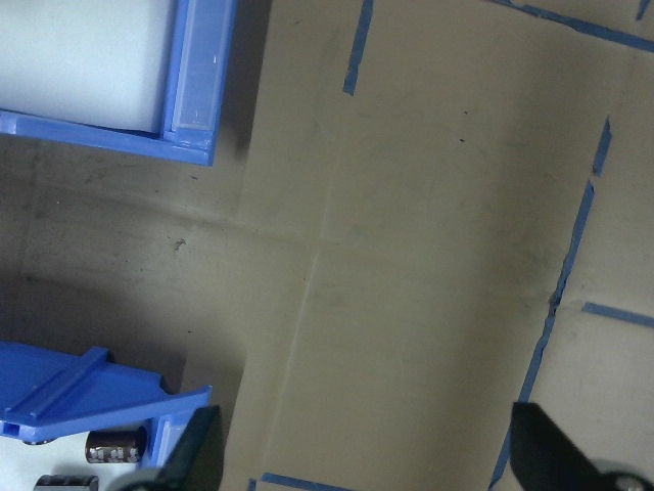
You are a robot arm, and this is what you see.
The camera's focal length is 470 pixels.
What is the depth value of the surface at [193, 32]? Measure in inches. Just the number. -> 13.5
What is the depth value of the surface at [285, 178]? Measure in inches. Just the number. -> 16.5
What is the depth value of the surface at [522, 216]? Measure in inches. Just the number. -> 17.1
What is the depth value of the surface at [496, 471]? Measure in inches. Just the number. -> 18.7
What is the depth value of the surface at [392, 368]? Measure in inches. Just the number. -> 17.8
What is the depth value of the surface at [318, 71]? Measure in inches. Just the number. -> 16.0
